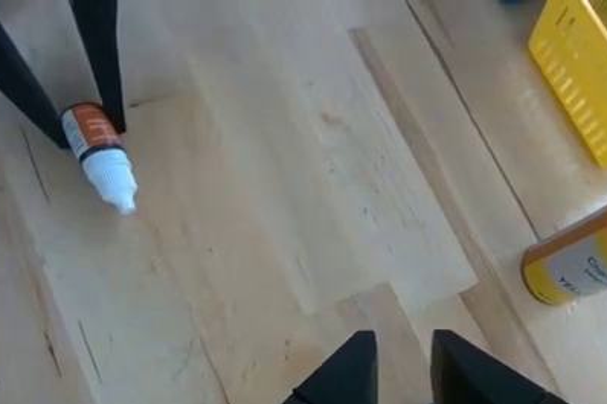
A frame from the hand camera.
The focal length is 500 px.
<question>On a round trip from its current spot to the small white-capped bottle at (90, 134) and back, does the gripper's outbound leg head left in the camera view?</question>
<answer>Yes.</answer>
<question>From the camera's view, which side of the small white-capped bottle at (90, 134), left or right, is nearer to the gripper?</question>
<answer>Right.</answer>
